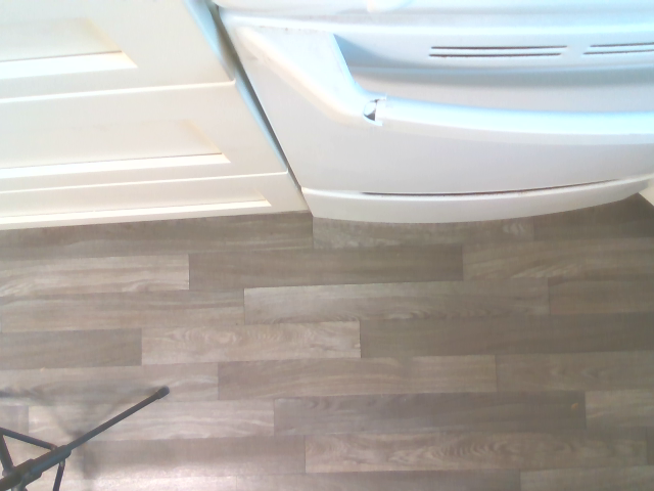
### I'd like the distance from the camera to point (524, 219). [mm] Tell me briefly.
In camera coordinates, point (524, 219) has a depth of 1097 mm.

